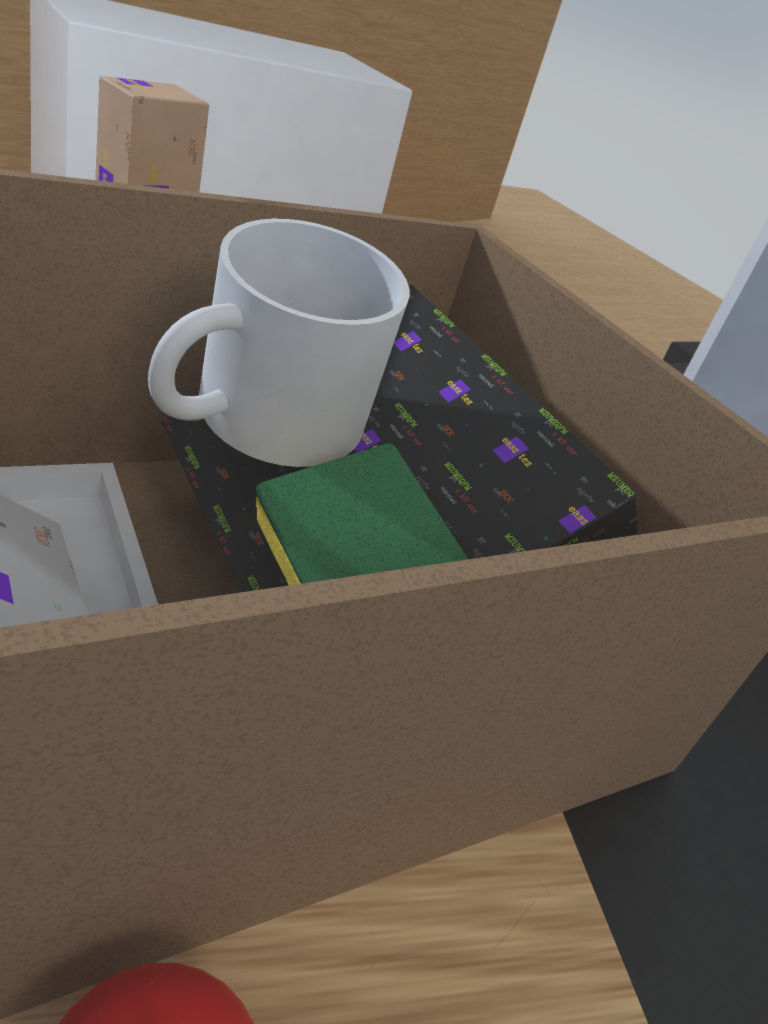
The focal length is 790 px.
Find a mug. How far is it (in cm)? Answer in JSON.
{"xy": [281, 353], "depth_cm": 31.2}
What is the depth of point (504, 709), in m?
0.272
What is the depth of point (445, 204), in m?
4.579
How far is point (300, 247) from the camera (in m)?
0.361
